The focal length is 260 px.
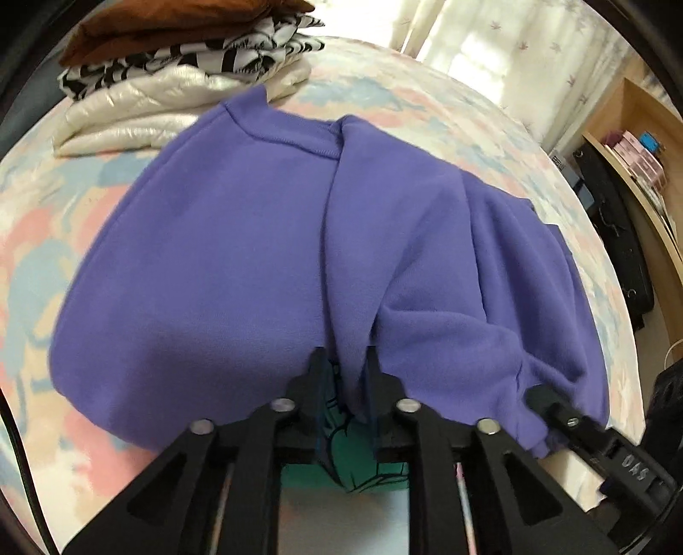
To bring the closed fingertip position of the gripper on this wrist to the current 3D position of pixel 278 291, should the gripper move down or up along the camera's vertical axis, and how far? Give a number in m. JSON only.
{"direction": "up", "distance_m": 0.034}

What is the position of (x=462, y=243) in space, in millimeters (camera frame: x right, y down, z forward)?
(83, -31, 162)

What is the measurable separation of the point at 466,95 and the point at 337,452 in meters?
1.00

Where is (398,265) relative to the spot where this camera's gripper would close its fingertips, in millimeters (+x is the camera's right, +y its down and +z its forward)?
(31, -47, 5)

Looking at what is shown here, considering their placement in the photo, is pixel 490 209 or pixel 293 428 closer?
pixel 293 428

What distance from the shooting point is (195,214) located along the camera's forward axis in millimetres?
140

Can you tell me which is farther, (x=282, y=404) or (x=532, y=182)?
(x=532, y=182)

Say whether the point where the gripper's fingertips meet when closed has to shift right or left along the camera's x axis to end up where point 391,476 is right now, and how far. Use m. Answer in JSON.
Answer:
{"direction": "right", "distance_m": 0.024}

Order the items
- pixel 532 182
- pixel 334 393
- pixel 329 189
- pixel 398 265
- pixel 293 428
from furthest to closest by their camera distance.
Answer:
pixel 532 182, pixel 329 189, pixel 398 265, pixel 334 393, pixel 293 428

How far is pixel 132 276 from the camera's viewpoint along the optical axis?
109 mm

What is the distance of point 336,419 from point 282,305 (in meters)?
0.06

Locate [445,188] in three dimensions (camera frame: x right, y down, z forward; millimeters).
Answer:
(81, -77, 178)

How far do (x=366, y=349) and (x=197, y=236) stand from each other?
112 mm

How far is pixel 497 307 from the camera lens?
0.15 meters

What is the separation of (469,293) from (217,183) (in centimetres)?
17.7

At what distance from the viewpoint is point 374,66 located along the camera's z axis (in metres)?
0.48

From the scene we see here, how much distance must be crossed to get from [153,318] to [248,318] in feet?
0.17

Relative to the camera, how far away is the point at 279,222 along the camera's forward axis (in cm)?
15.1

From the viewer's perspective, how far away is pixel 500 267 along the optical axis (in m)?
0.17

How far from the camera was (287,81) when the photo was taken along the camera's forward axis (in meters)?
0.26

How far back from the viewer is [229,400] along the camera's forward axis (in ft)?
0.34

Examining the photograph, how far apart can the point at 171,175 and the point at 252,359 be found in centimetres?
13.1

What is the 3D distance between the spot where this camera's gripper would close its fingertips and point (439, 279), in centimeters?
6.8

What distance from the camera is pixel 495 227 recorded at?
17.9 cm

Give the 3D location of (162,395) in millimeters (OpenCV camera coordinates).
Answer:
(-82, 49, 94)

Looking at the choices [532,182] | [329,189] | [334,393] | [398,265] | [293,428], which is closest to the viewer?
[293,428]

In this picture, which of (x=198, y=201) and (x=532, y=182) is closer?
(x=198, y=201)
